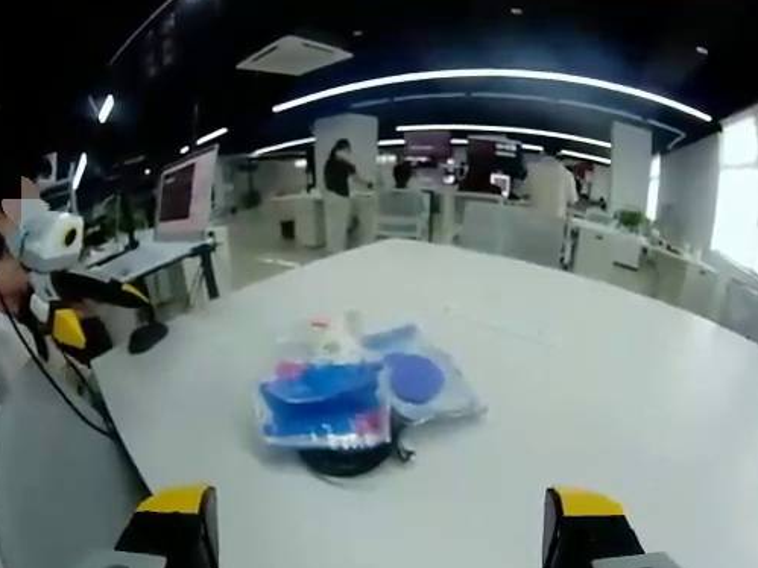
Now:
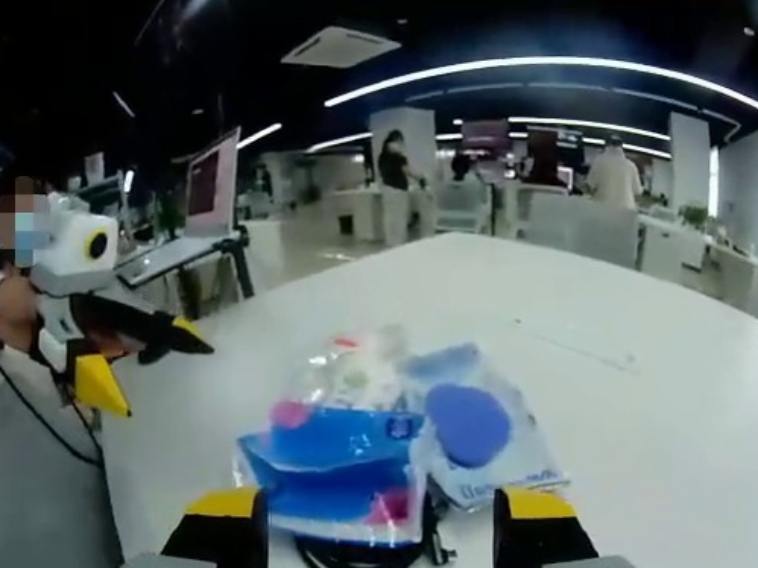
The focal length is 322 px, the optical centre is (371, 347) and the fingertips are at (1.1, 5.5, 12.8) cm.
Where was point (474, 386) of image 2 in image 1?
[416, 353]
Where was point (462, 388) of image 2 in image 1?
[407, 355]
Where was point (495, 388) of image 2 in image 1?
[431, 354]
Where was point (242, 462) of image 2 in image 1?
[259, 401]
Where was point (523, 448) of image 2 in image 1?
[453, 390]
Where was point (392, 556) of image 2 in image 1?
[370, 454]
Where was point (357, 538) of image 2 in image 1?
[345, 443]
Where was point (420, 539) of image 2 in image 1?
[389, 441]
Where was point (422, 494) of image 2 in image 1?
[389, 413]
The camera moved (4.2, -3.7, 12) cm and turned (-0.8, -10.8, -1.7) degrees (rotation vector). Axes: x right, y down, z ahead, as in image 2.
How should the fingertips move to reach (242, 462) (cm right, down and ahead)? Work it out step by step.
Same point in image 1: (259, 401)
Lens distortion: too large to triangulate
Depth ≈ 21.9 cm
Right of the camera ≈ -9.8 cm
Down from the camera ≈ 8.7 cm
Offset = (right, down, depth) − fingertips = (-9.8, 8.7, 21.9) − (1.1, 5.5, 12.8) = (-10.9, 3.2, 9.1) cm
Between the fingers? no
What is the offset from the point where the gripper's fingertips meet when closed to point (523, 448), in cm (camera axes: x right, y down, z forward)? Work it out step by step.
Same point in image 1: (453, 390)
Lens distortion: too large to triangulate
Depth ≈ 25.5 cm
Right of the camera ≈ 13.6 cm
Down from the camera ≈ 9.1 cm
Offset = (right, down, depth) − fingertips = (13.6, 9.1, 25.5) − (1.1, 5.5, 12.8) = (12.5, 3.6, 12.7) cm
Between the fingers? no
